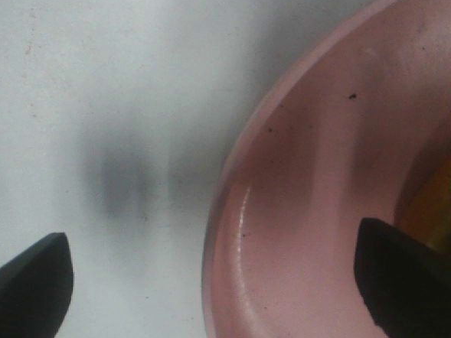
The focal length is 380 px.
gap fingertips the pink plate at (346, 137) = 6.4 cm
